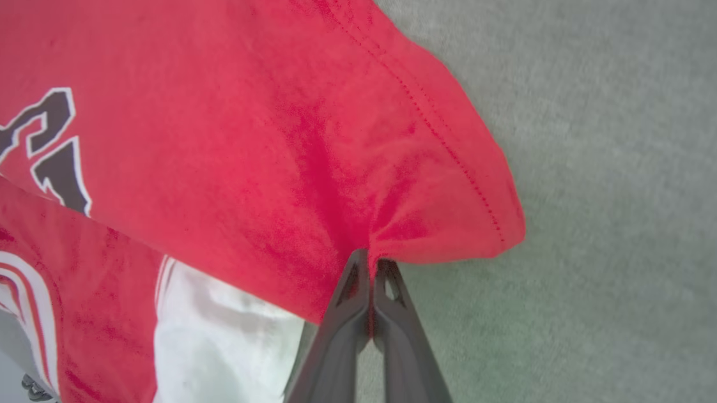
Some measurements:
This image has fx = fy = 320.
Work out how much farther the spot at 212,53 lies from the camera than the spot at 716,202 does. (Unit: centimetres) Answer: 3.7 centimetres
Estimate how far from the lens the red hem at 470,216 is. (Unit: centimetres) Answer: 12.2 centimetres
